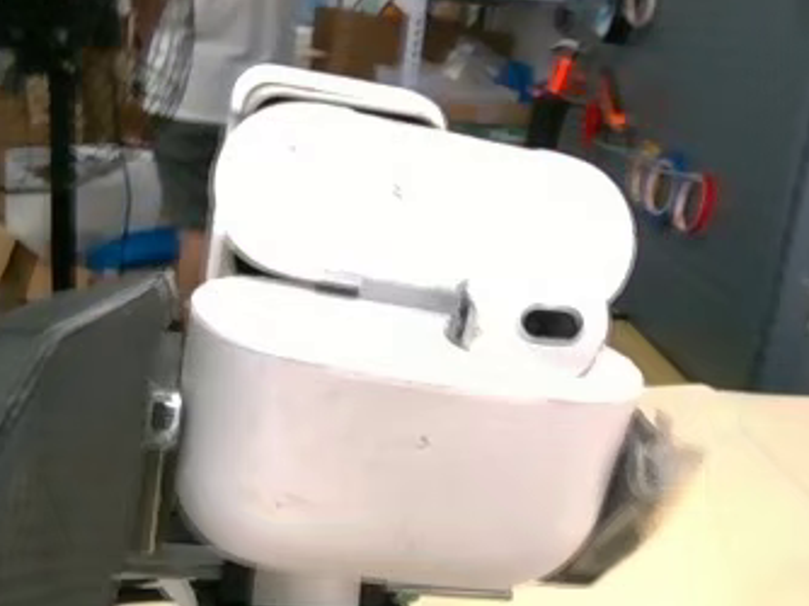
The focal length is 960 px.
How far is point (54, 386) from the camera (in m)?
0.071
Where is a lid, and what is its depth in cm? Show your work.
Location: (330, 195)
Endpoints: (213, 187), (629, 212)
Size in pixels = √((629 - 213)² + (212 - 187)²) = 417 px
Real size ≈ 5.3 cm
Depth = focal length × real size / size in pixels = 960 × 5.3 / 417 = 12.2 cm
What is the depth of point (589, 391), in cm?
10.7
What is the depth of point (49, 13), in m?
1.025
